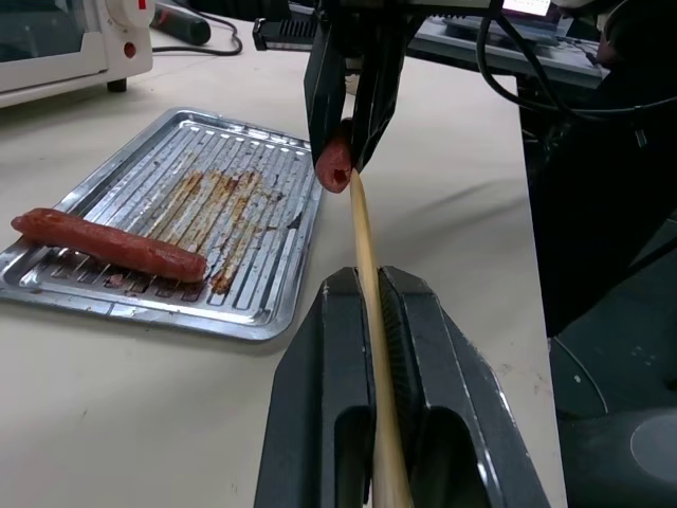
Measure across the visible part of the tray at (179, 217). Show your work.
Actual size ≈ 14.2 cm
Endpoints: (64, 198), (309, 240)
Size in pixels = √((309 − 64)² + (240 − 198)²) = 249 px
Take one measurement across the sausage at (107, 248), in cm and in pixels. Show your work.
Actual size ≈ 1.7 cm
Endpoints: (104, 260), (114, 228)
Size in pixels = √((114 − 104)² + (260 − 228)²) = 34 px
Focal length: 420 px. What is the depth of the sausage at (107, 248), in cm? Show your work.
Depth = focal length × actual size ÷ size in pixels = 420 × 1.7 ÷ 34 = 21.0 cm
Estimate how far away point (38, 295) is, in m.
0.186
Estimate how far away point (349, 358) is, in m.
0.065
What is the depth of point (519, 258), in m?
0.283
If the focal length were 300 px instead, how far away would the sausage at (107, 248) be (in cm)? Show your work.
Depth = focal length × actual size ÷ size in pixels = 300 × 1.7 ÷ 34 = 15.0 cm
